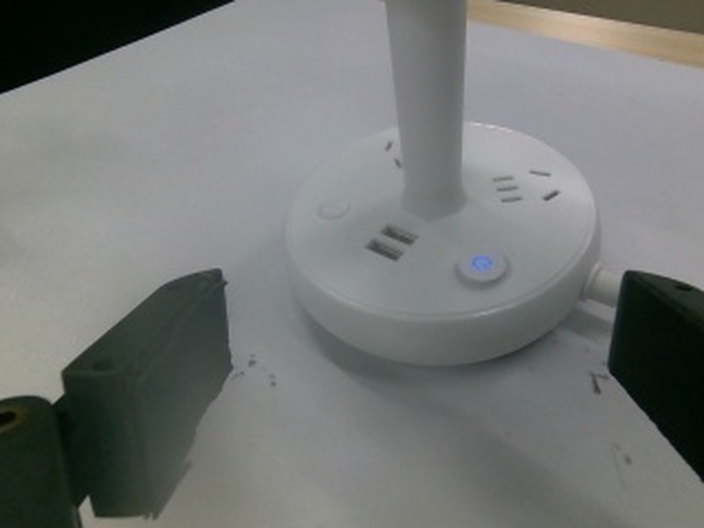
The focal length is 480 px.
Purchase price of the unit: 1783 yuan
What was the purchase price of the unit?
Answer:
1783 yuan
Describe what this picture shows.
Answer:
A white device with a round base, power outlets, USB ports and an upright post stands on a pale surface, with dark gripper fingers at the left and right edges.
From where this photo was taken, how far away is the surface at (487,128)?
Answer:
About 20.4 centimeters.
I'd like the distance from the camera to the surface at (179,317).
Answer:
About 6.6 centimeters.
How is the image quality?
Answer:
Dim, slightly soft and grainy
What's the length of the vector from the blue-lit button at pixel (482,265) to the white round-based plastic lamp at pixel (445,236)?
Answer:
About 1.9 centimeters.
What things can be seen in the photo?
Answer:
A white round-based device with a post, outlets, USB ports and buttons, a white cord, two dark gripper fingers and a pale surface with dark marks.
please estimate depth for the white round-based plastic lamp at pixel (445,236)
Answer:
About 16.1 centimeters.
